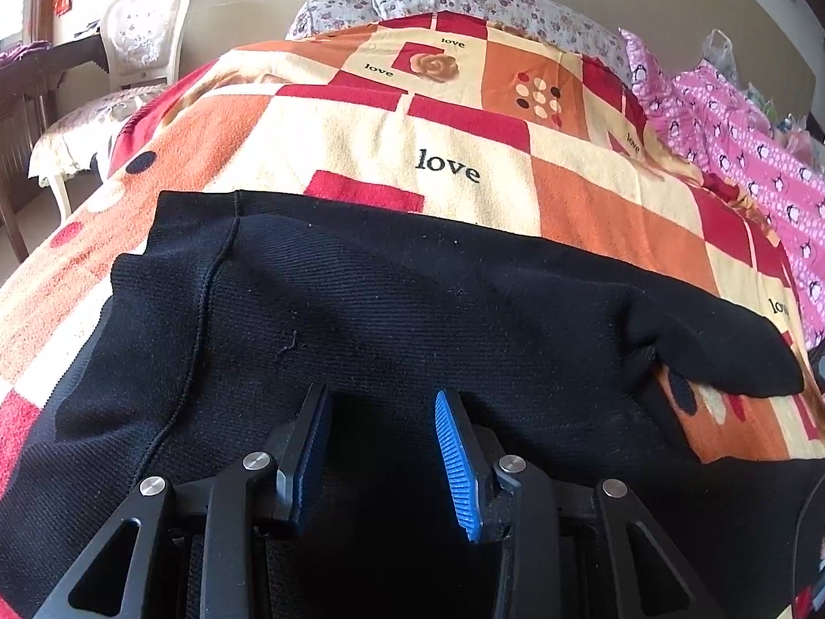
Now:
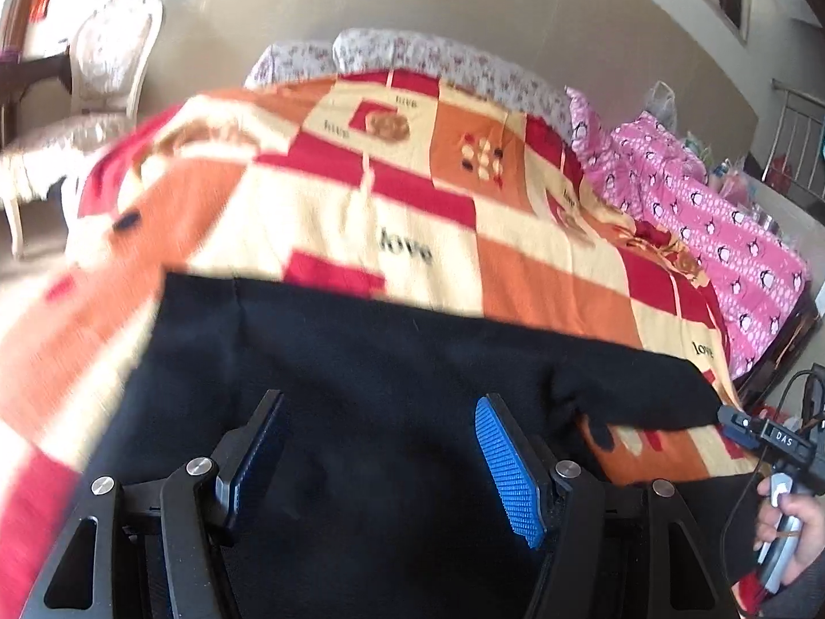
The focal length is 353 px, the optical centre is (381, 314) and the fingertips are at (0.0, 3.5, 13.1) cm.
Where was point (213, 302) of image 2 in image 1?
[208, 217]
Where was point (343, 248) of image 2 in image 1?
[375, 169]
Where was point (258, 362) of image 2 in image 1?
[247, 279]
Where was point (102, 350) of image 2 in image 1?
[93, 286]
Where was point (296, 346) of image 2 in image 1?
[301, 263]
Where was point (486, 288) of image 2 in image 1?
[544, 210]
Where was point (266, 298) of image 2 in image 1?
[272, 210]
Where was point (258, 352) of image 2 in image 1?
[249, 267]
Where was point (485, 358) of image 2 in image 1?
[542, 288]
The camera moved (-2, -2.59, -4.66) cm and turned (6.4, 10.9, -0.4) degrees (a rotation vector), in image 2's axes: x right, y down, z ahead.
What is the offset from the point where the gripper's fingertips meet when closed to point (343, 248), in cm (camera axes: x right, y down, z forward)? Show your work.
In image 1: (375, 169)
Lens distortion: too large to triangulate
Estimated depth ≈ 31.4 cm
Right of the camera = (x − centre x) × depth / focal length = (343 − 381) × 31.4 / 353 = -3.4 cm
Down from the camera = (y − centre y) × depth / focal length = (248 − 314) × 31.4 / 353 = -5.9 cm
From the fingertips = (right, down, depth) − fingertips = (-3.4, -5.9, 31.4) − (0.0, 3.5, 13.1) = (-3.4, -9.4, 18.3) cm
Would closing now pinch that exact spot? no
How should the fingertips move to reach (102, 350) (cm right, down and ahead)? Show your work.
In image 1: (93, 286)
Lens distortion: too large to triangulate
Estimated depth ≈ 16.8 cm
Right of the camera ≈ -17.4 cm
Down from the camera ≈ 2.3 cm
From the fingertips = (right, down, depth) − fingertips = (-17.4, 2.3, 16.8) − (0.0, 3.5, 13.1) = (-17.4, -1.2, 3.7) cm
Would closing now pinch that exact spot? no
